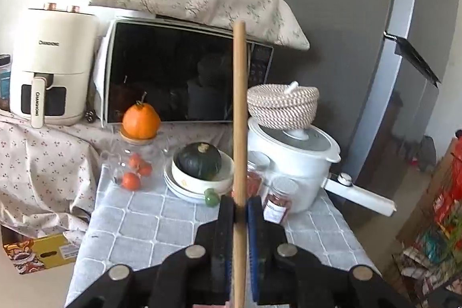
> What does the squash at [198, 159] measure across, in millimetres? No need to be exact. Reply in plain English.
Around 104 mm across.
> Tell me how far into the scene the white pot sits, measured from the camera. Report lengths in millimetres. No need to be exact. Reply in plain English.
Depth: 496 mm.
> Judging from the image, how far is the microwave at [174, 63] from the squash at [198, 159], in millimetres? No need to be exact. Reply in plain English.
About 234 mm, straight-line.
